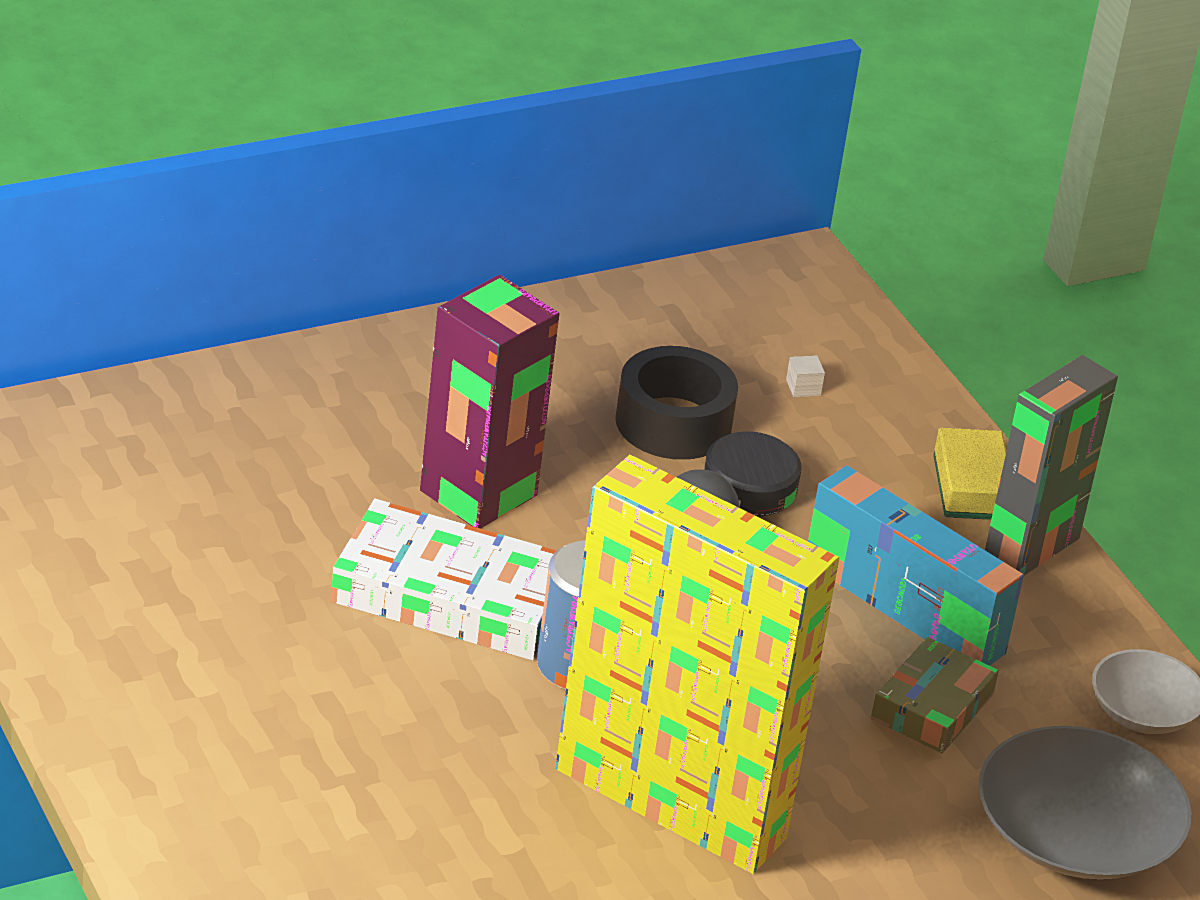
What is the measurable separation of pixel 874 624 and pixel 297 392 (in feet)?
1.877

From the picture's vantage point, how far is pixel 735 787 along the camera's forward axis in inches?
115.91

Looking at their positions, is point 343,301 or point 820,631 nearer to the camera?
point 820,631

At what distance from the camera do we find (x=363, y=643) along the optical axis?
3149 mm

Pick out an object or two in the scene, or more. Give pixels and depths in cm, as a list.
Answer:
- box [693,661]: 290.2 cm

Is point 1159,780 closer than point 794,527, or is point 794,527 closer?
point 1159,780

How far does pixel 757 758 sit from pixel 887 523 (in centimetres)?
35.9

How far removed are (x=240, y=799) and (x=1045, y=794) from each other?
655 mm

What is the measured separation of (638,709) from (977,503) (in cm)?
52.0

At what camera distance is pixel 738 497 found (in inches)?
130.70

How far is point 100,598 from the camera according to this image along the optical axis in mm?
3158

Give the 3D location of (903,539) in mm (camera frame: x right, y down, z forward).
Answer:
(257, 76, 3194)

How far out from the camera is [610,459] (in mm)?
3378

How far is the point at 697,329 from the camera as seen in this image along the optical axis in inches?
139.62

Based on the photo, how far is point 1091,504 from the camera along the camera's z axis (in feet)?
14.593

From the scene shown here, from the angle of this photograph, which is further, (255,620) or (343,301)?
(343,301)

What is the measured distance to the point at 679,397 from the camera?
3.458m

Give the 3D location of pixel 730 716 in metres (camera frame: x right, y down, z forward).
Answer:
(0.100, 0.205, 2.909)
